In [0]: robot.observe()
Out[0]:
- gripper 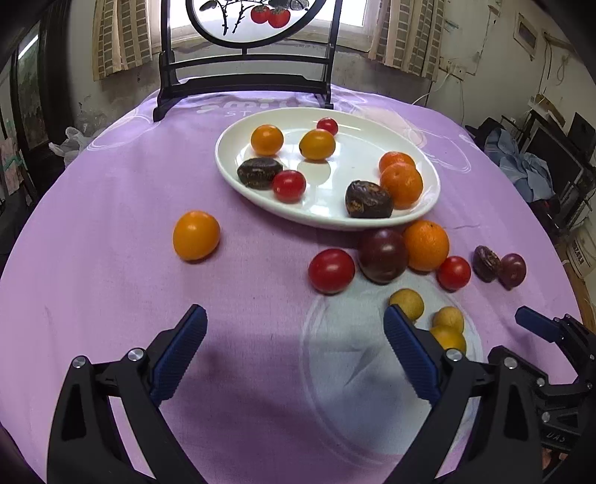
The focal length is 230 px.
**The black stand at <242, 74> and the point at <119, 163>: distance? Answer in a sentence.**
Taking depth into account, the black stand at <242, 74> and the point at <119, 163> are 30.1 cm apart.

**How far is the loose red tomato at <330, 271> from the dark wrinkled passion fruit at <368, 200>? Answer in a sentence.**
Measured point to point, the loose red tomato at <330, 271> and the dark wrinkled passion fruit at <368, 200> are 7.4 cm apart.

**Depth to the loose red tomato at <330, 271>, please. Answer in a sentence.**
The depth at the loose red tomato at <330, 271> is 14.8 cm.

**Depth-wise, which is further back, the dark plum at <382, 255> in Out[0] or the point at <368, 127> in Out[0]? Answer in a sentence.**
As for the dark plum at <382, 255> in Out[0] and the point at <368, 127> in Out[0], the farther away is the point at <368, 127> in Out[0].

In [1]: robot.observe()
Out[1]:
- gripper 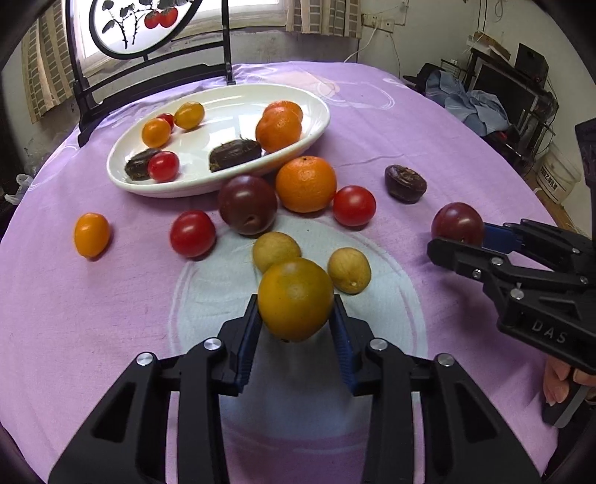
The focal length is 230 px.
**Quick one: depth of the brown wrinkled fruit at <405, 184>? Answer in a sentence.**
The distance from the camera to the brown wrinkled fruit at <405, 184> is 17.3 cm.

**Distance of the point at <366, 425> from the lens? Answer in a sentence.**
The point at <366, 425> appears at a camera distance of 8.9 cm.

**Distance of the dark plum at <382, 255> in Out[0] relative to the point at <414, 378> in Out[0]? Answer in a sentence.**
The distance from the point at <414, 378> in Out[0] to the dark plum at <382, 255> in Out[0] is 9.3 cm.

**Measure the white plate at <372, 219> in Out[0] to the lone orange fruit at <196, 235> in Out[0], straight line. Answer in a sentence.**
Going straight from the white plate at <372, 219> in Out[0] to the lone orange fruit at <196, 235> in Out[0] covers 12.6 cm.

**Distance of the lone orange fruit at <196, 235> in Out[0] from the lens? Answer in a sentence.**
The distance between the lens and the lone orange fruit at <196, 235> in Out[0] is 15.2 cm.

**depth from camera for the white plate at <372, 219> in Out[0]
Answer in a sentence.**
Relative to the camera, the white plate at <372, 219> in Out[0] sits at a depth of 15.7 cm.

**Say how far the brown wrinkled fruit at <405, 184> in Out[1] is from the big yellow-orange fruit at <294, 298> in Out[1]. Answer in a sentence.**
The real-world distance between the brown wrinkled fruit at <405, 184> in Out[1] and the big yellow-orange fruit at <294, 298> in Out[1] is approximately 14.2 cm.

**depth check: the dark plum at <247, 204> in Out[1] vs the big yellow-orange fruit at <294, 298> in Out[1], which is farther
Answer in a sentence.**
Given the dark plum at <247, 204> in Out[1] and the big yellow-orange fruit at <294, 298> in Out[1], the farther one from the lens is the dark plum.

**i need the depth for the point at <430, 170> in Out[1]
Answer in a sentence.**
From where the picture was taken, the point at <430, 170> in Out[1] is about 22.0 cm away.

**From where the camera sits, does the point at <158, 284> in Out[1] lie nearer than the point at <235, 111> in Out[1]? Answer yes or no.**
yes

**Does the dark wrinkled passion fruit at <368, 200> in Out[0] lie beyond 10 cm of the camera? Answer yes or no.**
yes

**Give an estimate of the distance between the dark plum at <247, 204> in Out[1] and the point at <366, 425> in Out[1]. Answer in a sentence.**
Measured in 3D, the distance from the dark plum at <247, 204> in Out[1] to the point at <366, 425> in Out[1] is 14.6 cm.

